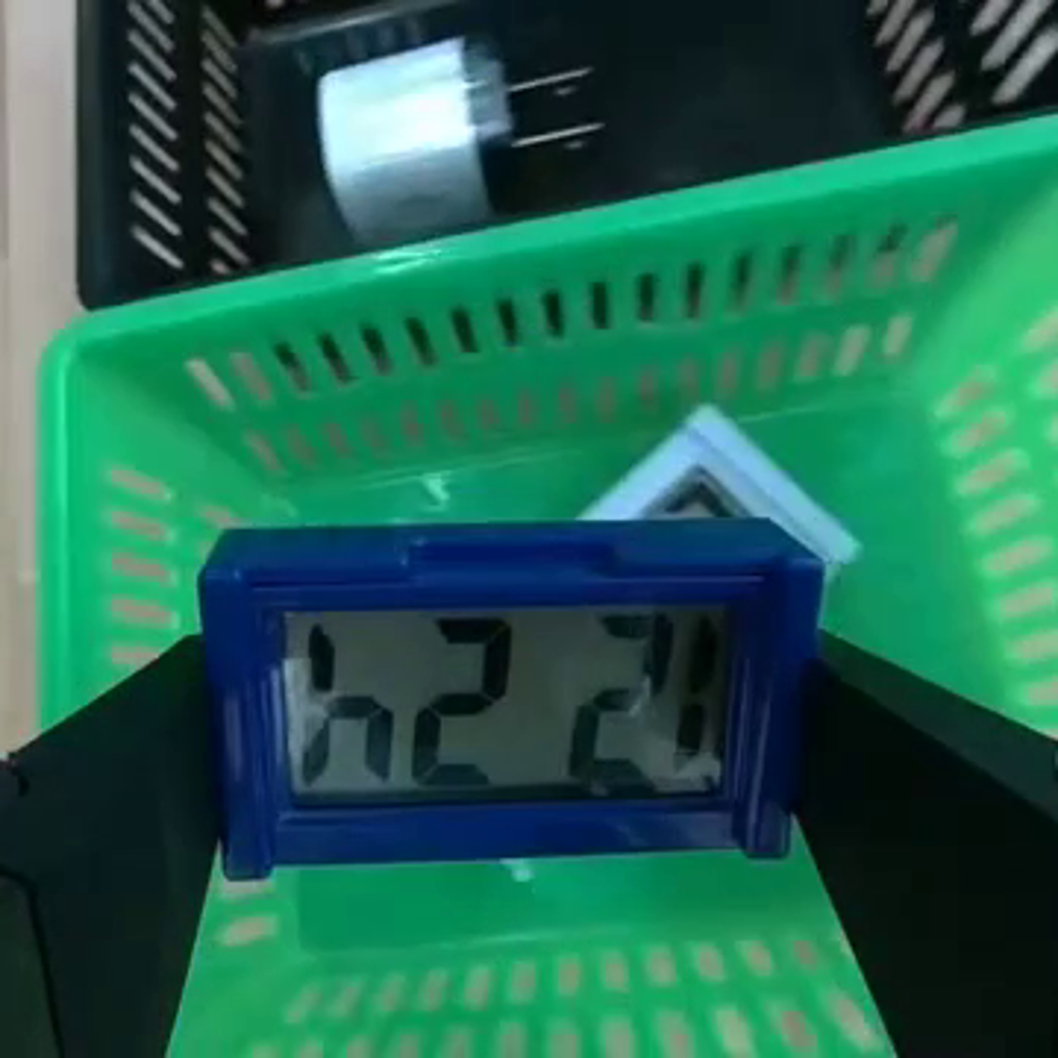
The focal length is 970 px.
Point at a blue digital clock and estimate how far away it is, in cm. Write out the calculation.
Pixel: (509, 706)
Edge pixels: (213, 706), (803, 686)
Apparent size = sqrt((803 - 213)^2 + (706 - 686)^2) = 590 px
True size ≈ 5.8 cm
Depth = focal length * true size / apparent size = 970 * 5.8 / 590 = 9.5 cm
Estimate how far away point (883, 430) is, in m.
0.17
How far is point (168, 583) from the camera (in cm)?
15.3
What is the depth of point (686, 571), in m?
0.09
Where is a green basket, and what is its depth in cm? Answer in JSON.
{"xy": [1030, 559], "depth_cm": 14.5}
